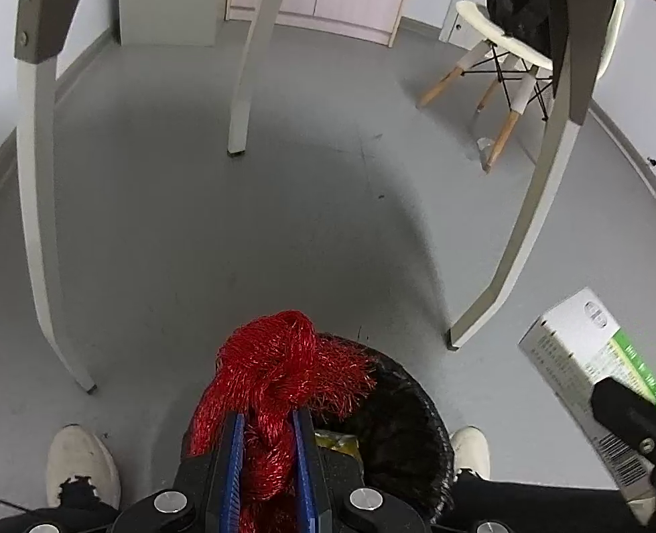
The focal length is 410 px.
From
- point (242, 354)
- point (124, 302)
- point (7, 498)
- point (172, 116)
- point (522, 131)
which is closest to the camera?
point (242, 354)

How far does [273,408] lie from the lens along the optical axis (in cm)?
10.6

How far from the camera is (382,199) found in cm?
99.3

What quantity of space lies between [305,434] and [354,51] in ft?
6.035

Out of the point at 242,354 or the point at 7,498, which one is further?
the point at 7,498

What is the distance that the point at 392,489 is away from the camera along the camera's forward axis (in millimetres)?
412

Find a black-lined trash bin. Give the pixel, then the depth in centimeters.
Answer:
(403, 422), 42.4 centimeters

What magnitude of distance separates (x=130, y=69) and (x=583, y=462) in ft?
5.599

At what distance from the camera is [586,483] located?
65.5 cm

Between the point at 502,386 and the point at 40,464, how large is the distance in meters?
0.835

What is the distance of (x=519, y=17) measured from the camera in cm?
95.2

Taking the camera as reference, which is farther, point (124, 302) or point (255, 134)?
point (255, 134)

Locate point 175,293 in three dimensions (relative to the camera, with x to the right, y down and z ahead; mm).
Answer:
(-269, 44, 696)

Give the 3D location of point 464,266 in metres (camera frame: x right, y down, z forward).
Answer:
(0.316, -0.007, 0.923)

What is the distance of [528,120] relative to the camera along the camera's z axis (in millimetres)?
1697

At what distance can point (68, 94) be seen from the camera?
1.048 m

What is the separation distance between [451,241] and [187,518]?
3.159 feet

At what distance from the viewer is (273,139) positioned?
105.1 cm
